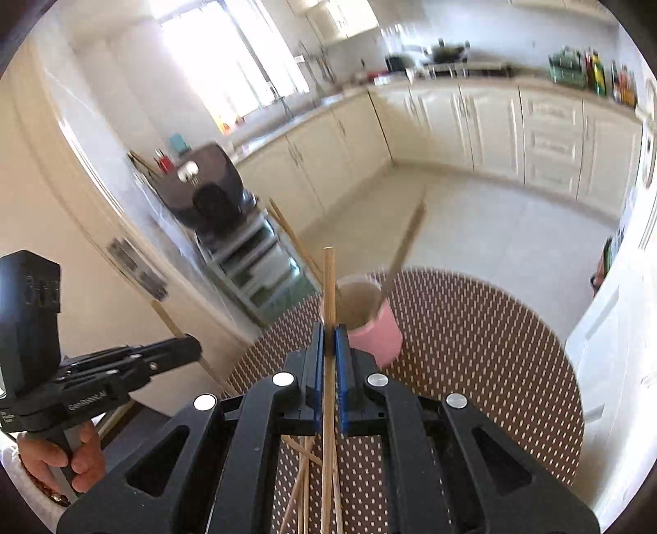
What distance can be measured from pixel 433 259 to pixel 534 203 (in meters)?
0.85

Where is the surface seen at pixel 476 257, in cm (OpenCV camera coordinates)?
(78.6, -5.4, 117.3)

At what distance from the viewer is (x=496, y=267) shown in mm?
1081

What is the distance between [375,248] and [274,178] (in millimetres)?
792

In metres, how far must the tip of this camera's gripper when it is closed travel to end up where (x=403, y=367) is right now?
0.23

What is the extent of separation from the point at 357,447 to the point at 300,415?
26.9cm

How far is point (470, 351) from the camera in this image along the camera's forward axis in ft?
0.94

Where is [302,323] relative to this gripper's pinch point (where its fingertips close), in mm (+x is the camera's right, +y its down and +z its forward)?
(-45, 63, 309)

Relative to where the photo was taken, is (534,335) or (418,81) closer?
(534,335)

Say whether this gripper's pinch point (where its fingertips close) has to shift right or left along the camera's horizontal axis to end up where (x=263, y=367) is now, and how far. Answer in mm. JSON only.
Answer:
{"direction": "left", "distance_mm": 113}

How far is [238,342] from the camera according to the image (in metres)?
0.52

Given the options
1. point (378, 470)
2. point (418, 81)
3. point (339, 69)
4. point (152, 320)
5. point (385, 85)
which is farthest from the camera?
point (339, 69)

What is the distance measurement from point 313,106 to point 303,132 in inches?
26.67

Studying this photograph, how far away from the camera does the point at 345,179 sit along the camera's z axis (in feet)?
6.26

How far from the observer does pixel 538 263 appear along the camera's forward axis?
37.88 inches

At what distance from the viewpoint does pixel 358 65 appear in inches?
79.70

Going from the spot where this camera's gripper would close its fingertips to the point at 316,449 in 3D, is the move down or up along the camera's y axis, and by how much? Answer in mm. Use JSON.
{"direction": "down", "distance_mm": 205}

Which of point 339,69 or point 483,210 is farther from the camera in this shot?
point 339,69

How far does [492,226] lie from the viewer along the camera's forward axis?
1.25 m

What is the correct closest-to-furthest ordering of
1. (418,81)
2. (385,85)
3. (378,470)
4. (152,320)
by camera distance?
1. (378,470)
2. (152,320)
3. (418,81)
4. (385,85)

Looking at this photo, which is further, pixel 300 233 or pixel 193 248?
pixel 300 233

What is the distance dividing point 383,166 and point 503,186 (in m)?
1.07

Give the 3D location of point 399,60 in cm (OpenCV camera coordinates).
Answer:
(64.2, -185.4, 163.7)

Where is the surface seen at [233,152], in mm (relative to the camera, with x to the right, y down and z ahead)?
(-693, -850, 1638)

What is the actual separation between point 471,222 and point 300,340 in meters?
1.35

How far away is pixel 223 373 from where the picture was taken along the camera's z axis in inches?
19.82

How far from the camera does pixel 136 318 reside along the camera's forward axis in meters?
0.34
